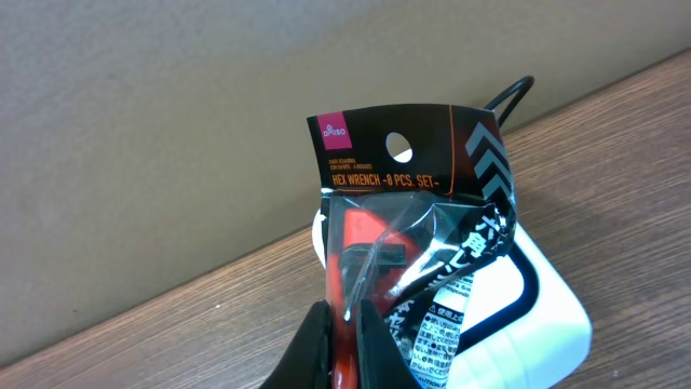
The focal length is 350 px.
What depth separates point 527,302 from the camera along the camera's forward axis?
0.488ft

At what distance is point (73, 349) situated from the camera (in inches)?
12.26

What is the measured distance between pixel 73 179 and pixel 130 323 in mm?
150

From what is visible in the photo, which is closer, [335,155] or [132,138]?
[335,155]

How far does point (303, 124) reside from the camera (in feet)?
0.786

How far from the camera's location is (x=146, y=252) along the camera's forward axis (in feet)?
0.937

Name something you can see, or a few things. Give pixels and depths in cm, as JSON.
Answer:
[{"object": "white barcode scanner", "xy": [541, 313], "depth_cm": 14.7}]

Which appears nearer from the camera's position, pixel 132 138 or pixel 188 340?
pixel 132 138

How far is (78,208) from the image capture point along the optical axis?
237mm

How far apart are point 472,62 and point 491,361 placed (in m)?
0.188

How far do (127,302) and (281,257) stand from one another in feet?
0.544

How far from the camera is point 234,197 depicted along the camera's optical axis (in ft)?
0.885

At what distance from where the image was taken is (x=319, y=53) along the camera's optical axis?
0.206 metres

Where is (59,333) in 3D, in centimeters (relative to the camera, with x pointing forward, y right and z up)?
(33.3, -27.5, -13.3)

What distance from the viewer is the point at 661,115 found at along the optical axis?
0.246 m

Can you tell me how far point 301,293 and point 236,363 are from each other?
0.067 metres

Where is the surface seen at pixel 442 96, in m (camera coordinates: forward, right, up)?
(0.254, 0.070, 0.071)

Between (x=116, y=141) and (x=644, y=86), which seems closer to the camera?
(x=116, y=141)
